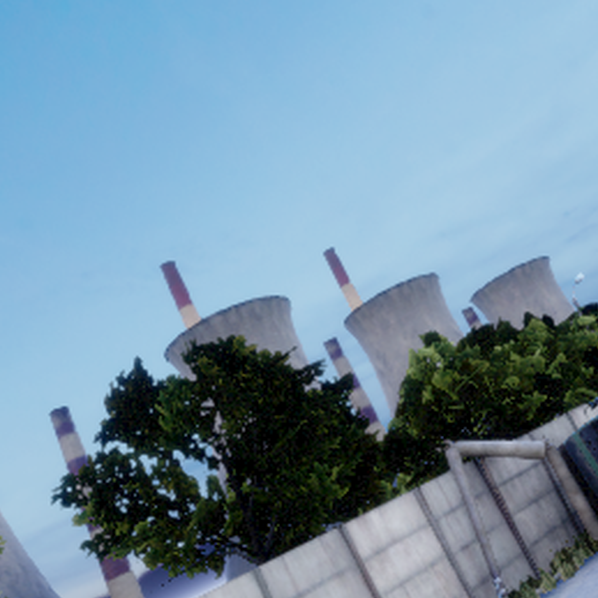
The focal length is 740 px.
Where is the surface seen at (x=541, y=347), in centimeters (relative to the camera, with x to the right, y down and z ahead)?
(986, 200, 2990)

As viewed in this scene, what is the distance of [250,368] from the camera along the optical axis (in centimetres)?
2048

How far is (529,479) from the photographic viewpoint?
889 inches

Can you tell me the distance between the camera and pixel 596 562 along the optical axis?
19661mm

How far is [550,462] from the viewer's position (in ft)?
71.3

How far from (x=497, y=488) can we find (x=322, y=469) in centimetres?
515

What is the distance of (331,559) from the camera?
17.1 m

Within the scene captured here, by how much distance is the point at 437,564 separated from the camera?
18.9 meters

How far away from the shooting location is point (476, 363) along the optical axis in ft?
88.7

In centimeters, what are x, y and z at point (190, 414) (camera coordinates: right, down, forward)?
(-293, 315, 2010)

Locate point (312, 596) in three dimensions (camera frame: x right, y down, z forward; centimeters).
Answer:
(31, 658, 1632)

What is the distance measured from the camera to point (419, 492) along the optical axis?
19.8 meters

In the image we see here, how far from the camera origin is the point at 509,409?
26.0 metres

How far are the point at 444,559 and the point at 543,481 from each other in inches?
219
